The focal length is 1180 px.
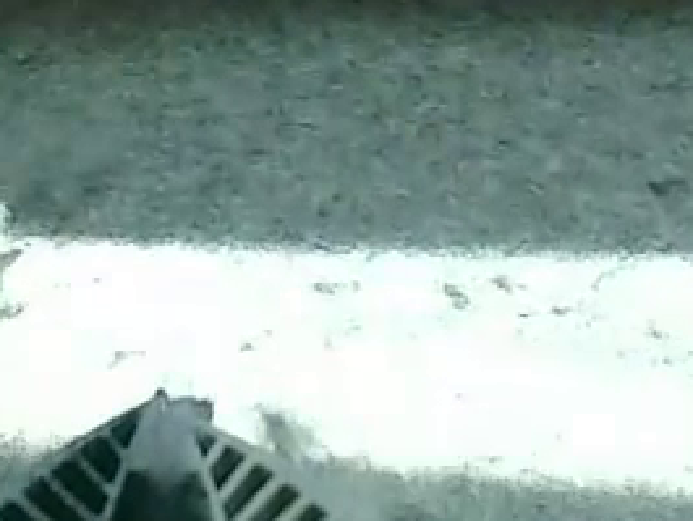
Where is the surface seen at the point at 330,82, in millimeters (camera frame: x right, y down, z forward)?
(-5, -55, 365)

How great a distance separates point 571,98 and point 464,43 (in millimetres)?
40

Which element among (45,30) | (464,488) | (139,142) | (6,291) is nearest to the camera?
(464,488)

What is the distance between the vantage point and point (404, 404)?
282 millimetres

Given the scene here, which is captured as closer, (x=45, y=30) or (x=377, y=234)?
(x=377, y=234)

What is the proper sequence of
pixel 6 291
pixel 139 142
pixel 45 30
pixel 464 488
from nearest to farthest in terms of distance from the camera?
pixel 464 488
pixel 6 291
pixel 139 142
pixel 45 30

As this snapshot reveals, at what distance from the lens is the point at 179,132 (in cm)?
34.6

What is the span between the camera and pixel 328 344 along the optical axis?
0.294m

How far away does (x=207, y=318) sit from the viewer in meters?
0.296

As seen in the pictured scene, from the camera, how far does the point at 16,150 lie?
1.103 feet

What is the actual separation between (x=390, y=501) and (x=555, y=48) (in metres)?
0.179

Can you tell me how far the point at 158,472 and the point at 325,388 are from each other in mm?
162

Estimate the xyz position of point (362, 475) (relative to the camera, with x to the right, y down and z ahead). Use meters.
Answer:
(0.003, 0.048, 0.268)

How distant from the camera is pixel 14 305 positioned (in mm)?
296

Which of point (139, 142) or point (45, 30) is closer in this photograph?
point (139, 142)

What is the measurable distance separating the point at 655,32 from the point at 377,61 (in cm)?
9.2

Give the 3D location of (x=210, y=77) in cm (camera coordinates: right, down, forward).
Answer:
(-4.2, -5.7, 36.4)

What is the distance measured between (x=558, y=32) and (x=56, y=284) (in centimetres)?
18.6

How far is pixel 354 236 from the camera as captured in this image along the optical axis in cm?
32.0

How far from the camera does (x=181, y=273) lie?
1.005ft

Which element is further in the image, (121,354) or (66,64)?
(66,64)

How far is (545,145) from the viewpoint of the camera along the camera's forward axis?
0.350 metres

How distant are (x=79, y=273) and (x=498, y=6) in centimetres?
17.6
